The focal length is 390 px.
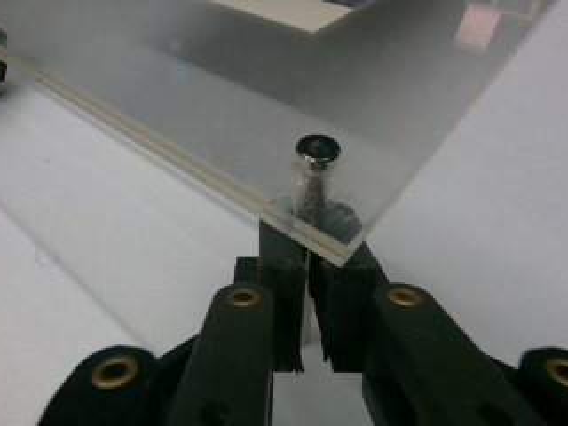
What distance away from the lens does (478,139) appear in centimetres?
15.8

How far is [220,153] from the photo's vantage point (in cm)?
16.3

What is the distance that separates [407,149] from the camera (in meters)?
0.150

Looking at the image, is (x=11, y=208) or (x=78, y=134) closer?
(x=11, y=208)

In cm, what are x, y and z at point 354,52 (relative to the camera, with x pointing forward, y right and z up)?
(19.4, 3.5, 8.1)

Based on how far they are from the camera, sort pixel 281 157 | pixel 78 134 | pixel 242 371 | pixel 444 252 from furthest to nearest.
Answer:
pixel 78 134 > pixel 281 157 > pixel 444 252 > pixel 242 371

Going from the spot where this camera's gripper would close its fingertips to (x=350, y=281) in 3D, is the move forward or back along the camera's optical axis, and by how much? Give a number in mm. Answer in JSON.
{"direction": "back", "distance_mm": 39}

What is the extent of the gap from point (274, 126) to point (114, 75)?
0.103 metres

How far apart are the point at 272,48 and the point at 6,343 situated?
0.573 ft

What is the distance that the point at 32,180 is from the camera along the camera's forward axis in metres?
0.168

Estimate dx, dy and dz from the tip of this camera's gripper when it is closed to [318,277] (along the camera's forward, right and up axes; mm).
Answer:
(-29, 3, -8)

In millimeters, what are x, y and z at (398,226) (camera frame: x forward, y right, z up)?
(138, 40, -5)

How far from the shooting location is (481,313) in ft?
0.387

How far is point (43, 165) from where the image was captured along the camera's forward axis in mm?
172

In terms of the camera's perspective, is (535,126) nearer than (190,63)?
Yes

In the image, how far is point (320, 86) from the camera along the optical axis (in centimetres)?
18.1

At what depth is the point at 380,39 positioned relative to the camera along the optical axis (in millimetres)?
200

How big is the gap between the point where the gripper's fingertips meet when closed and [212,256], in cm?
4.0

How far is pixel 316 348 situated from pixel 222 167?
8.6 centimetres

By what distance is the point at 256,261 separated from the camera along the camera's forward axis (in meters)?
0.087

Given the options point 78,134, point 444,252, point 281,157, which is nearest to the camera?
point 444,252

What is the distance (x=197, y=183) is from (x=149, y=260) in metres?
0.037

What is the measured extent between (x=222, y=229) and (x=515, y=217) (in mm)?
103

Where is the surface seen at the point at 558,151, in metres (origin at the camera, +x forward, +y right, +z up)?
(0.151, 0.105, 0.023)

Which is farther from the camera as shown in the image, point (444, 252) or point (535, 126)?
point (535, 126)

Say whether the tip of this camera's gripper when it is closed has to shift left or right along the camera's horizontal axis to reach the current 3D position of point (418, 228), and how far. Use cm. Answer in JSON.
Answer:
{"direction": "right", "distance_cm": 4.2}
